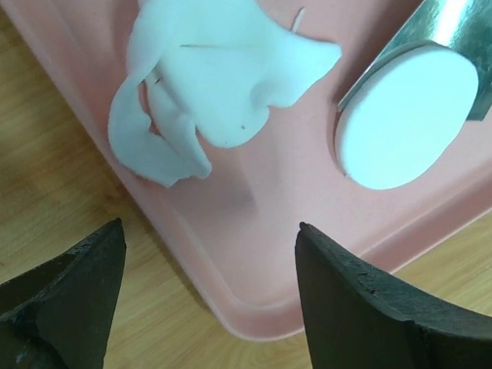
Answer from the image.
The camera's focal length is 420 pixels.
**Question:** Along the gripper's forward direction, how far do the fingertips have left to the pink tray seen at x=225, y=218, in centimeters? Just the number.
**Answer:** 1.2

